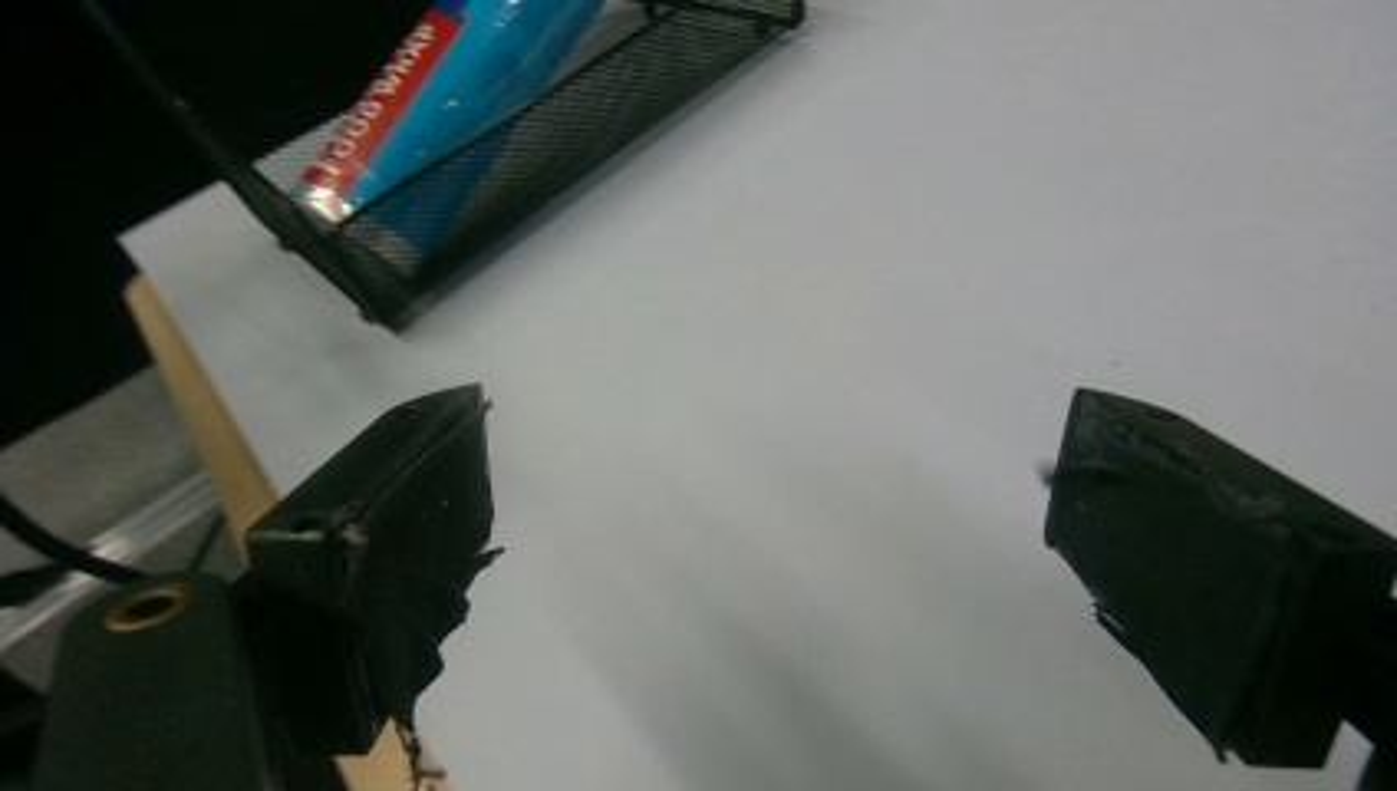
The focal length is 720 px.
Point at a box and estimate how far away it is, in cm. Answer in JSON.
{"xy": [446, 84], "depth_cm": 31.0}
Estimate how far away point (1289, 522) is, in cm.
6.4
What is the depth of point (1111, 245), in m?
0.271
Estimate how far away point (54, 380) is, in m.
1.129
